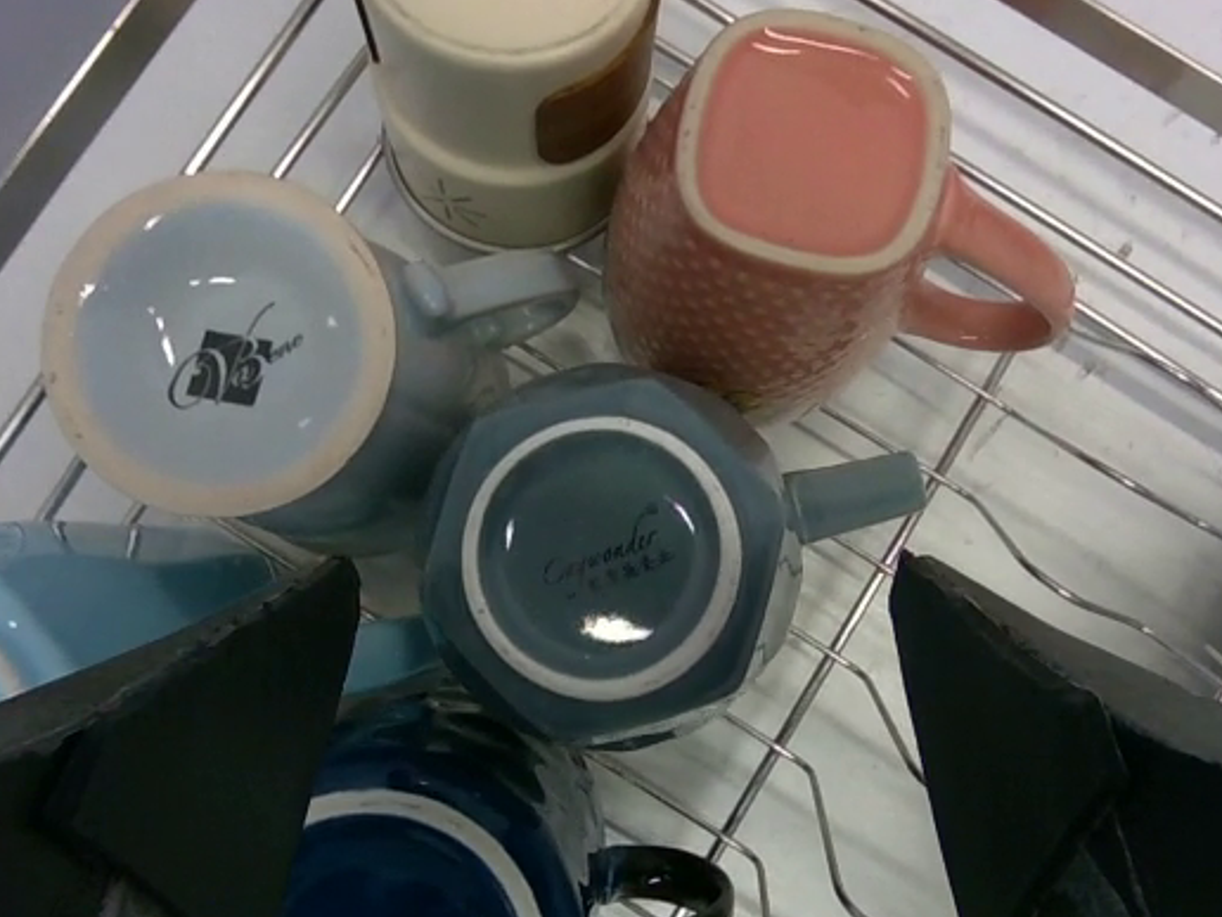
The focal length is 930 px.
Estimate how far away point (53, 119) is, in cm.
29.7
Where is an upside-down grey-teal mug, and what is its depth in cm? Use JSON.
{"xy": [605, 553], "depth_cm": 15.5}
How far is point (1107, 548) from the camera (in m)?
0.300
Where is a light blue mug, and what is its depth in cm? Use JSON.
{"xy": [226, 363], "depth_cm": 17.5}
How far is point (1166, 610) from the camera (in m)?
0.299
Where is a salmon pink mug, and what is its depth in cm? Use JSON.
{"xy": [806, 197], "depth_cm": 17.1}
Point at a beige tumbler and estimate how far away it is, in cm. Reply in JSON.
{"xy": [505, 55], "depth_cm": 18.9}
